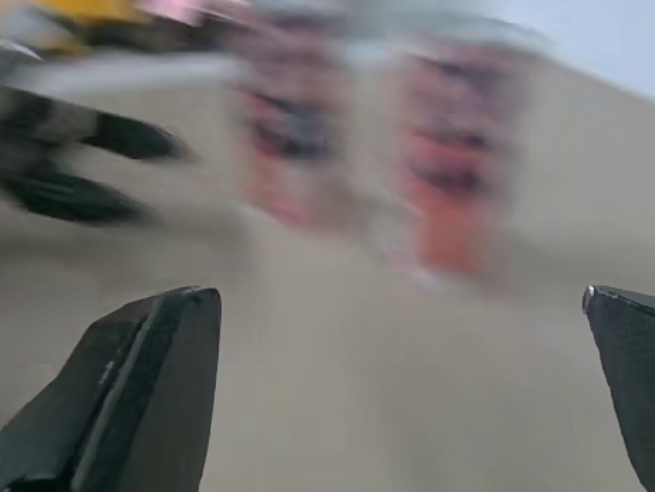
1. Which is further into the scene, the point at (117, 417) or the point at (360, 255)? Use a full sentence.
When the point at (117, 417) and the point at (360, 255) are compared by camera distance, the farther is the point at (360, 255).
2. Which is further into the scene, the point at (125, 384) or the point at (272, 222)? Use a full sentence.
When the point at (125, 384) and the point at (272, 222) are compared by camera distance, the farther is the point at (272, 222).
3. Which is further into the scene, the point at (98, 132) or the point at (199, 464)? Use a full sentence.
When the point at (98, 132) and the point at (199, 464) are compared by camera distance, the farther is the point at (98, 132).
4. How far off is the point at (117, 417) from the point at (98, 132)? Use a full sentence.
The distance of the point at (98, 132) from the point at (117, 417) is about 35.6 centimeters.
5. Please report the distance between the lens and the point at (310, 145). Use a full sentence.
Relative to the camera, the point at (310, 145) sits at a depth of 36.2 centimeters.
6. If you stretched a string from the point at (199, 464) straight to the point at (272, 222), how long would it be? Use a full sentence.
Measured in 3D, the distance from the point at (199, 464) to the point at (272, 222) is 27.0 centimeters.
